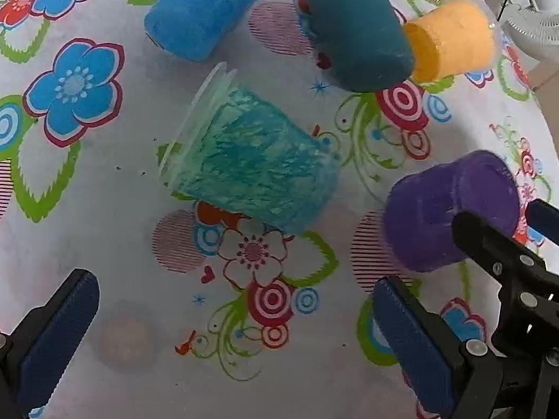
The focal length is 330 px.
Based on this photo, what's the distance between the orange cup seen at column 450, row 40 and the dark teal cup seen at column 358, row 29?
A: 2.0 cm B: 4.1 cm C: 17.4 cm D: 8.4 cm
D: 8.4 cm

Which is further into the scene, the teal-green cup seen at column 251, row 163 or the blue cup seen at column 202, row 1?
A: the teal-green cup B: the blue cup
B: the blue cup

What's the teal-green cup seen at column 251, row 163's width?
A: 8.0 cm B: 44.6 cm C: 14.1 cm D: 25.1 cm
A: 8.0 cm

Estimate depth: the orange cup seen at column 450, row 40.
A: 20.0 cm B: 2.6 cm C: 5.1 cm D: 10.1 cm
A: 20.0 cm

